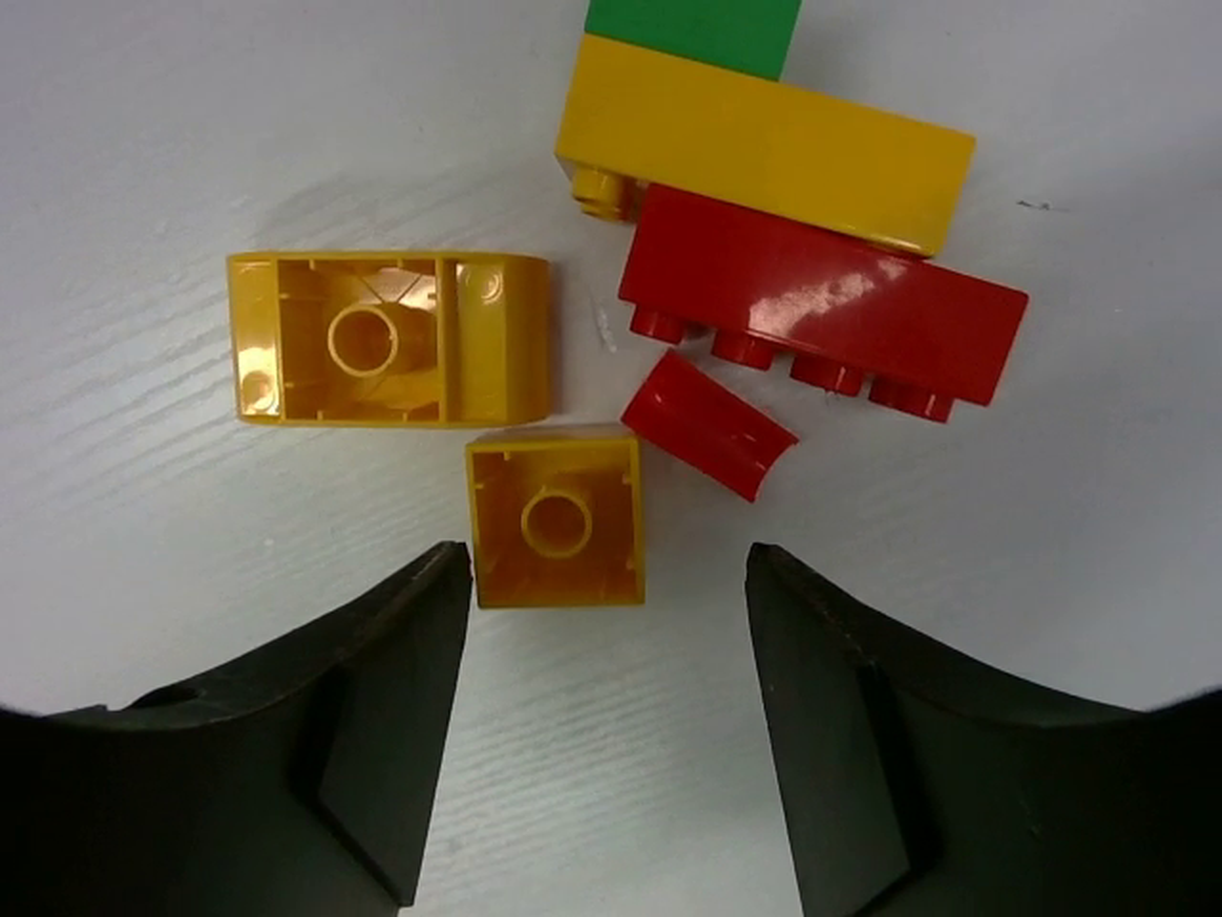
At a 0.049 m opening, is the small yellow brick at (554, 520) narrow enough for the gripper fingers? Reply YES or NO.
YES.
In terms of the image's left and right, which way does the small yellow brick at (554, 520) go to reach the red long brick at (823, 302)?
Right.
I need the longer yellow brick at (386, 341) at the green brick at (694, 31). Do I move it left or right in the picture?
Right.
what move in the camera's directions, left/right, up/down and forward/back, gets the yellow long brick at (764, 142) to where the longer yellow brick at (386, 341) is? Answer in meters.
0.065 m left, 0.027 m down, 0.023 m forward.
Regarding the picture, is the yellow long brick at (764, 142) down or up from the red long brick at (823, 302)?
Up.
